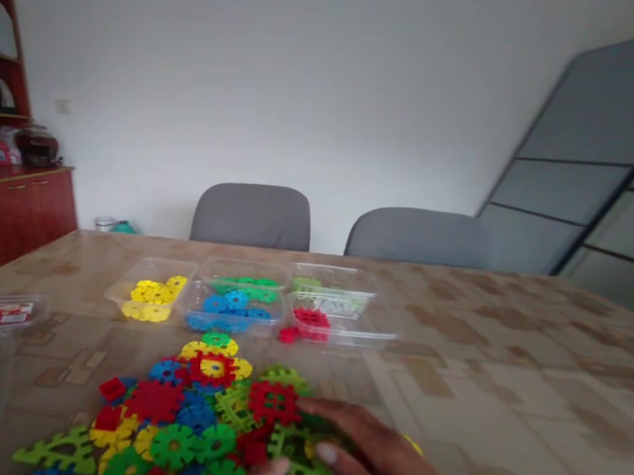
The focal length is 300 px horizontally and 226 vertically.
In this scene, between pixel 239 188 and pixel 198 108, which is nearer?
pixel 239 188

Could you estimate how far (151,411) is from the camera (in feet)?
0.868

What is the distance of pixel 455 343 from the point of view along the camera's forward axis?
1.842 feet

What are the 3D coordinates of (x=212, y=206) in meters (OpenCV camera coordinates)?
(-0.353, -0.142, 0.972)

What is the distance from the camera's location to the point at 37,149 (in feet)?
4.136

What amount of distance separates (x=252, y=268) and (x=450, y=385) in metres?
0.385

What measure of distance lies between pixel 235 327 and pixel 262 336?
4.4 centimetres

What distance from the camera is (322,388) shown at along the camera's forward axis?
38.6 cm

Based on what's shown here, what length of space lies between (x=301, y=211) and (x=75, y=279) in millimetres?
732

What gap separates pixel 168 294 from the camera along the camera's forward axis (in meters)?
0.454

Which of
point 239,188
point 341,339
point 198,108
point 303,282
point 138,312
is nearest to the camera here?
point 138,312

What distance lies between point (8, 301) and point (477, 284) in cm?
93.9

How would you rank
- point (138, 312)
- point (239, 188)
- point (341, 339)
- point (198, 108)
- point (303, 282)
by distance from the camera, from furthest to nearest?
1. point (198, 108)
2. point (239, 188)
3. point (303, 282)
4. point (341, 339)
5. point (138, 312)

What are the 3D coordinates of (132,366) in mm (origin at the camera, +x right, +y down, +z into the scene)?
(-219, 209, 324)

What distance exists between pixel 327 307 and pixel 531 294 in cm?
53.0

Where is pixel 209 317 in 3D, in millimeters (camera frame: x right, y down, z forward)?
(-166, 168, 447)

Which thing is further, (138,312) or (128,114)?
(128,114)

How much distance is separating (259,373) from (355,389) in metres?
0.119

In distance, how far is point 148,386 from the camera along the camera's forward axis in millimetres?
293

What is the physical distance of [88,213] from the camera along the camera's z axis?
160.9cm

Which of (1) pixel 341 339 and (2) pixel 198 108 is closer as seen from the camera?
(1) pixel 341 339

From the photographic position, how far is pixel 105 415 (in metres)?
0.253

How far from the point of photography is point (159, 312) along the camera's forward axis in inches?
16.53
